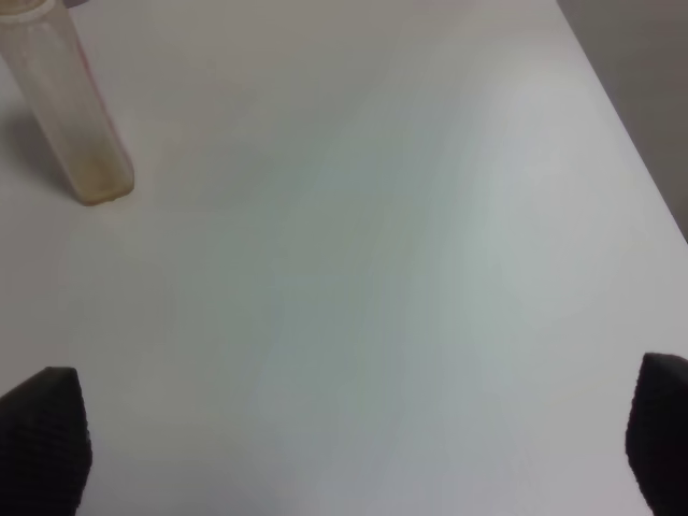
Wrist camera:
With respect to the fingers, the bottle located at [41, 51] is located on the left.
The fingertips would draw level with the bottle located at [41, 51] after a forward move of 28.3cm.
